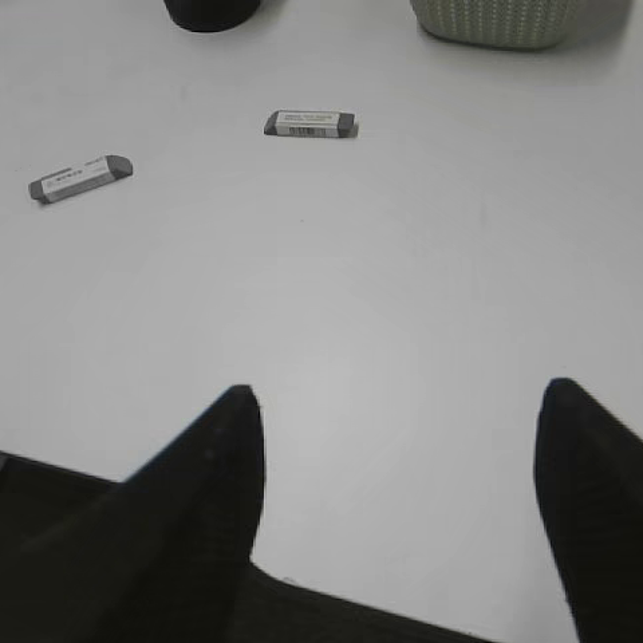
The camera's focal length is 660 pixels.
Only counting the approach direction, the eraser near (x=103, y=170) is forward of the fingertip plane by 34.4 cm.
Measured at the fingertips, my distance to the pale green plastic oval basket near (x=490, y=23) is 41.9 cm.
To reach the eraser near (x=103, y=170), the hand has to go left.
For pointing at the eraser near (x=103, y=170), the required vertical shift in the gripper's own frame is down.
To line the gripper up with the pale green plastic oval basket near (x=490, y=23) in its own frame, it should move 7.1 cm to the right and 5.6 cm up.
